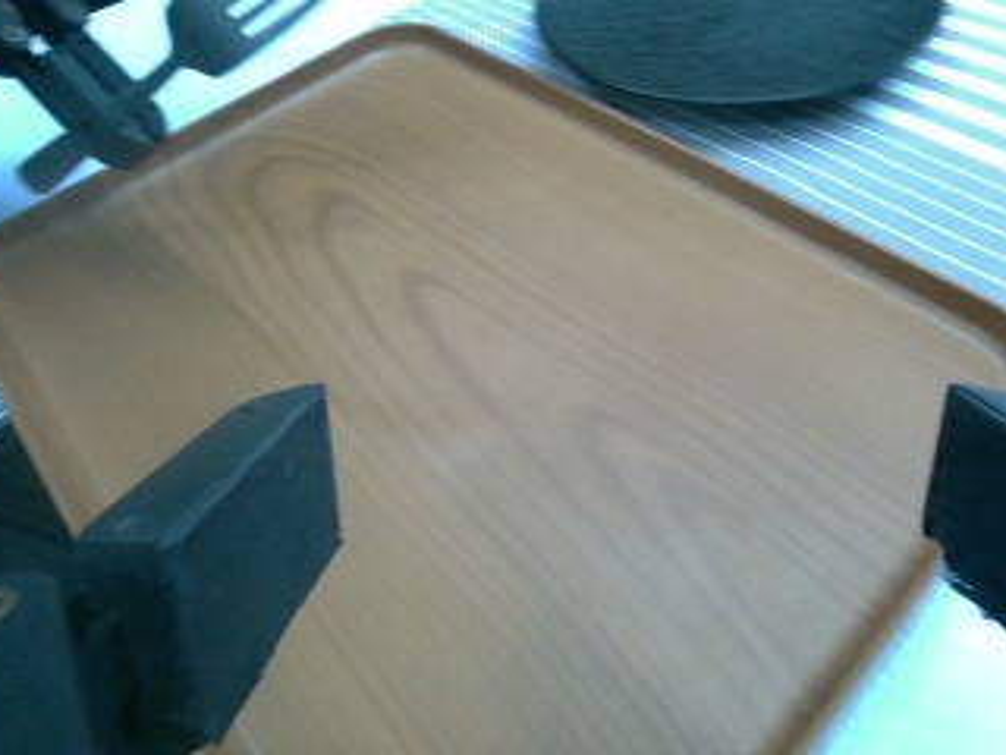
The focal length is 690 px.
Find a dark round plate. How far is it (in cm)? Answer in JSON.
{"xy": [696, 51], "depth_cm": 35.1}
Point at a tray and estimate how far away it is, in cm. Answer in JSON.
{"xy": [636, 366], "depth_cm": 24.1}
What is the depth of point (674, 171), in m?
0.296
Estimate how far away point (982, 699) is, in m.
0.174
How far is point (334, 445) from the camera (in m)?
0.234
